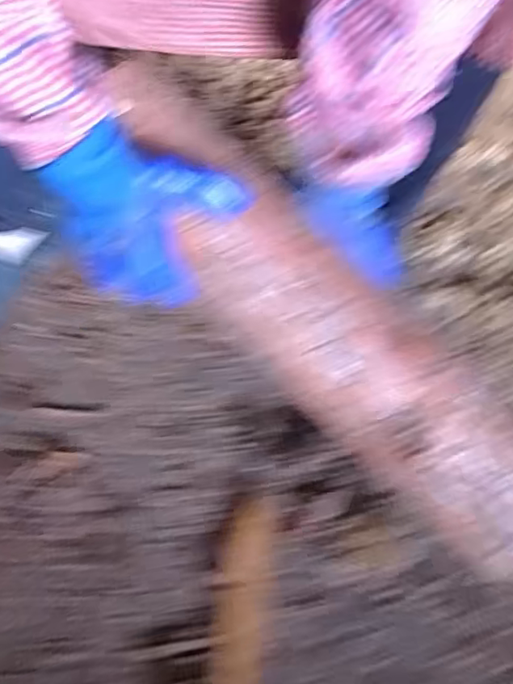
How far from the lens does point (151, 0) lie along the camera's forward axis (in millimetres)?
393

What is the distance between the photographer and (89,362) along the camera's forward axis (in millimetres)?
625

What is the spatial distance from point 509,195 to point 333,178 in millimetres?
551

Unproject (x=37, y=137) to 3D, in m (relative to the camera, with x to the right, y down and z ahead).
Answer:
(-0.136, -0.126, 0.316)

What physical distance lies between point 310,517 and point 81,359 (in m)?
0.280

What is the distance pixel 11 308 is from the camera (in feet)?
2.088

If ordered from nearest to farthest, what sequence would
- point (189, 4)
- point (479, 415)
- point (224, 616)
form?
point (189, 4)
point (479, 415)
point (224, 616)

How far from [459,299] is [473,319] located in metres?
0.032

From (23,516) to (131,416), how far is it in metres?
0.134

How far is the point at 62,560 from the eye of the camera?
1.711 feet

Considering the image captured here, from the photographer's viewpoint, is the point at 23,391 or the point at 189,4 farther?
the point at 23,391

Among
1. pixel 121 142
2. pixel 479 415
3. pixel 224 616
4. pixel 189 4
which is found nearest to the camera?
pixel 121 142

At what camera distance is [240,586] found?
52.9cm

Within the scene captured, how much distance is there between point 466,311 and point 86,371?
17.96 inches

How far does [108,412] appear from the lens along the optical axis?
0.593 metres

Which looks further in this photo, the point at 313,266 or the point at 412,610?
the point at 412,610

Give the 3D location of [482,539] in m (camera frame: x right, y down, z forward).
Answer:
(0.162, 0.137, 0.490)

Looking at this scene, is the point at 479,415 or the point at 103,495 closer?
the point at 479,415

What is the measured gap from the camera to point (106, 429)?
1.899 feet

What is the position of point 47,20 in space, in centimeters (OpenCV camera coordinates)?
(-13.1, -20.1, 30.4)

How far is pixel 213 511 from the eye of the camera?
21.97 inches

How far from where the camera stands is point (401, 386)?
1.488 feet

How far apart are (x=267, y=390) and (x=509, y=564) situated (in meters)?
0.250
